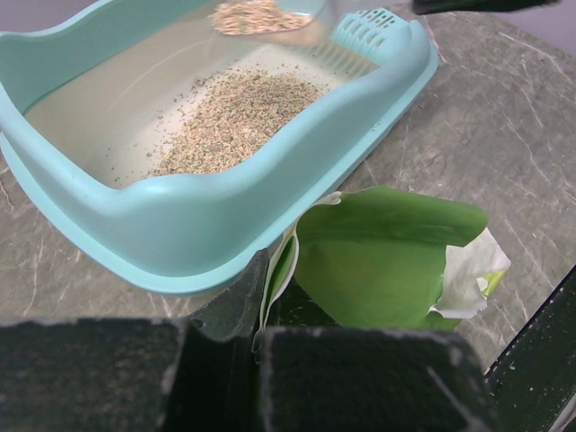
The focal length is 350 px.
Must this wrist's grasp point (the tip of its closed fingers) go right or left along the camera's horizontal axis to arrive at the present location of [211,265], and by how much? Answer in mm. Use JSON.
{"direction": "left", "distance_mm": 54}

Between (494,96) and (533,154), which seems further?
(494,96)

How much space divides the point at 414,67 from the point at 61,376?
441 millimetres

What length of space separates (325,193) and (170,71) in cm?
32.4

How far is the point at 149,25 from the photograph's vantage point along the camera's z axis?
17.43 inches

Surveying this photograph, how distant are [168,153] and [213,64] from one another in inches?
6.98

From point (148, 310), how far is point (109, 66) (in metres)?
0.30

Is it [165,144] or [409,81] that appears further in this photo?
[165,144]

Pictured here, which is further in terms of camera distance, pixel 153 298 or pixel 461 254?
pixel 153 298

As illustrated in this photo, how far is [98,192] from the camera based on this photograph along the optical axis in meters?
0.24

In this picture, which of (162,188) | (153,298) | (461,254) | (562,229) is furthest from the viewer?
(562,229)

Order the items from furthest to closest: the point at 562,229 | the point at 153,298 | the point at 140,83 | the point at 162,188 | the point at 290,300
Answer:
1. the point at 140,83
2. the point at 562,229
3. the point at 153,298
4. the point at 162,188
5. the point at 290,300

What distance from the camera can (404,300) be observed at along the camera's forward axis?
0.16 m

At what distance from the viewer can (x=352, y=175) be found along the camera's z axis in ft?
1.50

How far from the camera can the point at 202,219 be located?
9.63 inches

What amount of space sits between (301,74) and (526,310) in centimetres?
43.4

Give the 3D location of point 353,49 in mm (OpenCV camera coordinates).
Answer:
(86, -220, 454)

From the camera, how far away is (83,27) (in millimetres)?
363

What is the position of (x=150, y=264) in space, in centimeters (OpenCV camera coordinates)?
(-10.6, 3.6, 27.4)

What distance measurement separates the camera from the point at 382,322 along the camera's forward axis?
16.1 cm

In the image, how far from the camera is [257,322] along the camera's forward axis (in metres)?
0.08

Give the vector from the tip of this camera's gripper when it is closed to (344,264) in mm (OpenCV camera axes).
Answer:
(30, 2, 2)

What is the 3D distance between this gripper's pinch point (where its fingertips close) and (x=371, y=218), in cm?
4.4

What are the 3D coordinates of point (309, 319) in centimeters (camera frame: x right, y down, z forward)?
(0.5, 2.3, 7.9)

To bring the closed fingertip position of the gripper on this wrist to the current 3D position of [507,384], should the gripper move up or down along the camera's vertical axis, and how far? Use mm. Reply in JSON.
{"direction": "down", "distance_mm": 142}

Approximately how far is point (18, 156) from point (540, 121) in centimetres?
65.4

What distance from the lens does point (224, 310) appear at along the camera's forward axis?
86 millimetres
